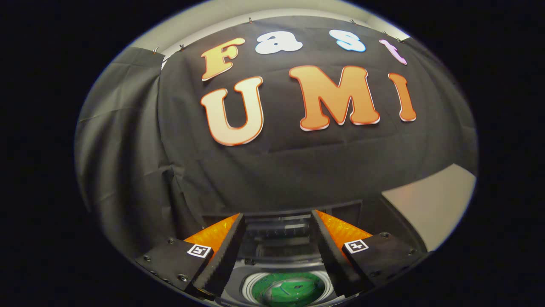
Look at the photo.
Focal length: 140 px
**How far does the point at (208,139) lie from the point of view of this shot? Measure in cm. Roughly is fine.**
64 cm.

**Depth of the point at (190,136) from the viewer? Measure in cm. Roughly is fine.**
65 cm or so.

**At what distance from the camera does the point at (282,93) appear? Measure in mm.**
About 517 mm from the camera.

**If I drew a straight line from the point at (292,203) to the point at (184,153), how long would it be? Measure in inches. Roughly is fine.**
Best guess: 25 in.

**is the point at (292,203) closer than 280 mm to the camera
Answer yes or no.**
No

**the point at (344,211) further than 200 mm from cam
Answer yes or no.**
Yes

